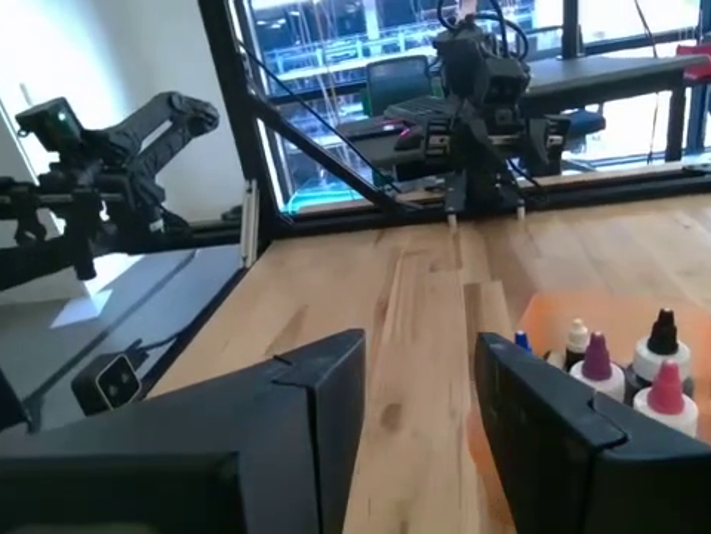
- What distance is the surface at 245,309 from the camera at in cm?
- Roughly 59.9 cm.
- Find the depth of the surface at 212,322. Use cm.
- Roughly 58.5 cm from the viewpoint.
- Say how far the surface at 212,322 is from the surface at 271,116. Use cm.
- Somewhere around 33.7 cm.
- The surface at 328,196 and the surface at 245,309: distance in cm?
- That's roughly 34.1 cm.
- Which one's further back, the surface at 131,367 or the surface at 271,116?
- The surface at 271,116 is the more distant one.
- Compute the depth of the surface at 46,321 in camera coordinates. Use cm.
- Depth: 278.1 cm.
